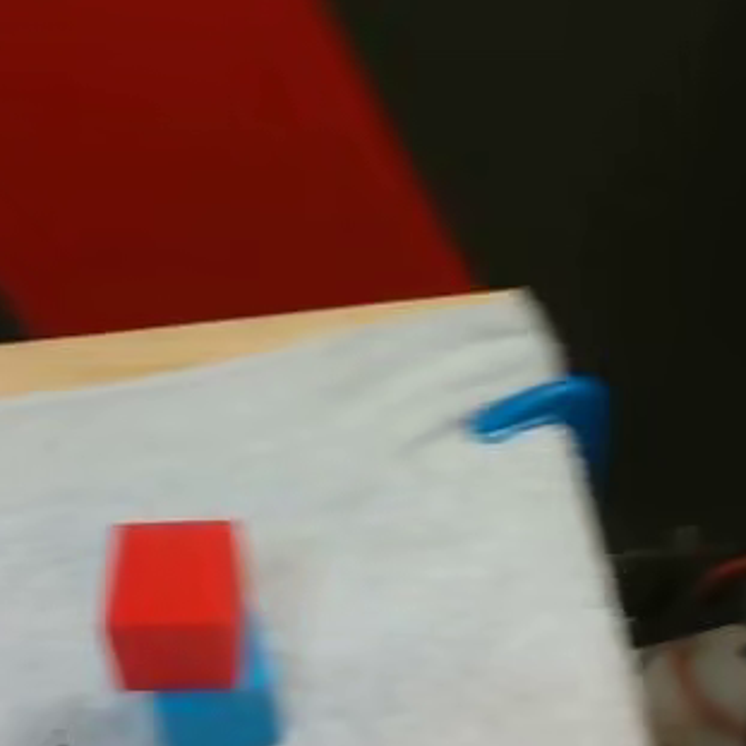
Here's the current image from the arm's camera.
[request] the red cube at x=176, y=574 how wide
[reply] approx. 1.6 in
